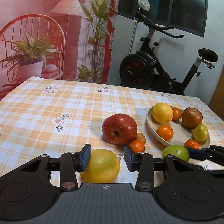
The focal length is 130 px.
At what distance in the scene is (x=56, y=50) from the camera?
590 mm

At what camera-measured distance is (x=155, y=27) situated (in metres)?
0.933

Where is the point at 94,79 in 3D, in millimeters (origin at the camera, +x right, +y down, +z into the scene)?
(-136, -250, 979)

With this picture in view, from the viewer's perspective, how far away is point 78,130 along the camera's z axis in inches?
10.65

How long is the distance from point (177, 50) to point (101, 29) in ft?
3.085

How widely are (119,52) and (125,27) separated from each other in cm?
35.7

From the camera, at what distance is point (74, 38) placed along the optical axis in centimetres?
65.1

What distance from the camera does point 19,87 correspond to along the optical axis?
398mm

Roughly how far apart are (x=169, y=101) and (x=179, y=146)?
33.8 centimetres

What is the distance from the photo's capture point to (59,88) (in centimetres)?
43.2

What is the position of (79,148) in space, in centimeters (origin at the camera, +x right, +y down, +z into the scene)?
(-6.1, 6.8, 22.9)

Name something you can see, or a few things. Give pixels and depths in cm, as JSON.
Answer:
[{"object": "yellow citrus", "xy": [100, 166], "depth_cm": 15.1}]

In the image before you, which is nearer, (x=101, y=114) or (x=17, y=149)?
(x=17, y=149)

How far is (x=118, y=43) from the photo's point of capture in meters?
1.448

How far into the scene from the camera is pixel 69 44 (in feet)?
2.124

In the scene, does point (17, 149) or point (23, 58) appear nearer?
point (17, 149)

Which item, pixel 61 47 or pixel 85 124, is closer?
pixel 85 124

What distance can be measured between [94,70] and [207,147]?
34.67 inches
